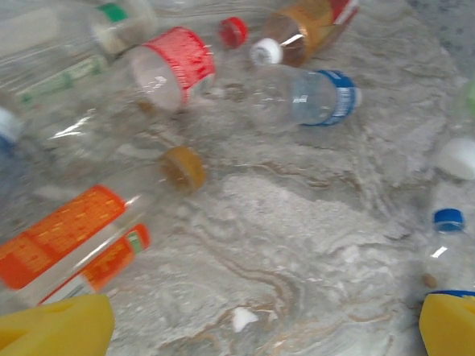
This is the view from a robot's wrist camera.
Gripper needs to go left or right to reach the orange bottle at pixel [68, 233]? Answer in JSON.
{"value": "left"}
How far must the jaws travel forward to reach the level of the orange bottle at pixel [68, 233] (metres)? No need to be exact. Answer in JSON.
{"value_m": 0.09}
